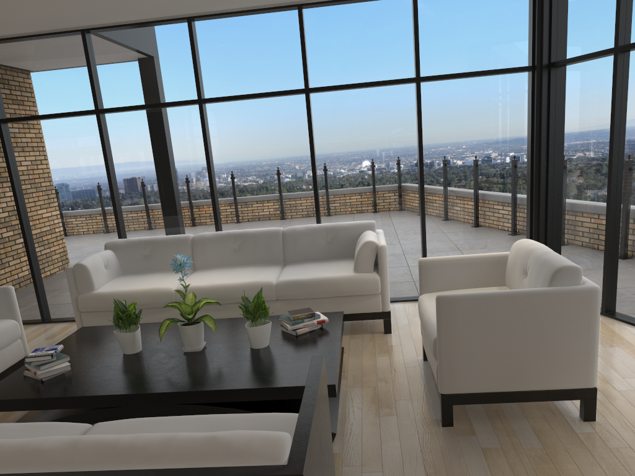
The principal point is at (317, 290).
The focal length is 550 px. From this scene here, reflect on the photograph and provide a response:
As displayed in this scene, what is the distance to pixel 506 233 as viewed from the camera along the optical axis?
16.9 ft

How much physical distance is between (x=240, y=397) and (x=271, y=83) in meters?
3.20

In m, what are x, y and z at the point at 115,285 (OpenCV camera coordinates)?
(-1.76, -0.04, 4.75)

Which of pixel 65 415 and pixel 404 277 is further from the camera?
pixel 404 277

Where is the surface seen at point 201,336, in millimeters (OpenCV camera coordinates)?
(-737, 296, 3487)

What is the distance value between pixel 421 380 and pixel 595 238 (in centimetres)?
211

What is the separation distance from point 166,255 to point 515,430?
344 centimetres

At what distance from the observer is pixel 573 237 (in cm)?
475

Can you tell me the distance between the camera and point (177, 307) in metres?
3.44

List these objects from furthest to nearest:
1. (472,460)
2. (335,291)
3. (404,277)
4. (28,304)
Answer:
(28,304) → (404,277) → (335,291) → (472,460)

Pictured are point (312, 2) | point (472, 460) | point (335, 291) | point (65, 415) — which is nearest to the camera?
point (472, 460)

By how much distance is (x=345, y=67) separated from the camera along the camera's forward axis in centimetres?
488

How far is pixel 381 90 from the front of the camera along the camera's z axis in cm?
490

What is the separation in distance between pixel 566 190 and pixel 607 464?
9.43 ft

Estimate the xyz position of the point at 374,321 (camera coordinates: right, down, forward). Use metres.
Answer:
(0.51, 0.27, 4.85)

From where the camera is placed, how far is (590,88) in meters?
4.32

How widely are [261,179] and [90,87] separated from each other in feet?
5.79

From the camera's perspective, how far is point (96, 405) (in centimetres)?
297

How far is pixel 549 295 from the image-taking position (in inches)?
109

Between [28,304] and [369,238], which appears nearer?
[369,238]

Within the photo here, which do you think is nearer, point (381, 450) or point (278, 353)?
point (381, 450)

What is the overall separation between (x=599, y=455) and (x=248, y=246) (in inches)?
130

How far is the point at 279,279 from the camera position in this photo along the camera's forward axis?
14.7 ft
